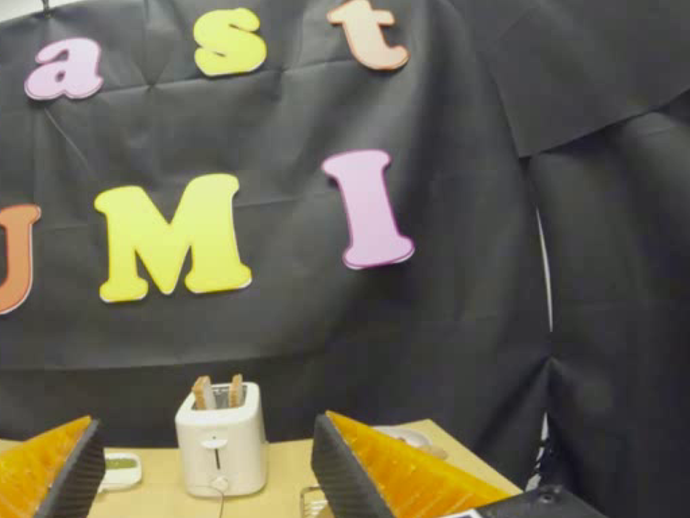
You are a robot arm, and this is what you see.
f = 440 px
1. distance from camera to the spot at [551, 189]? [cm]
Close to 99 centimetres.
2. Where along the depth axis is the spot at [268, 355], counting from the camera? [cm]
Maybe 92 centimetres.
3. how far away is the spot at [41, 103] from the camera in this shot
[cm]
Around 85 centimetres.
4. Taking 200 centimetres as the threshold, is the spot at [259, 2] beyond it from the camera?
No.
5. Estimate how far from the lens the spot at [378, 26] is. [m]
That's 1.06 metres.
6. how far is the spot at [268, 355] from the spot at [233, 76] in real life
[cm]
It's about 77 centimetres.
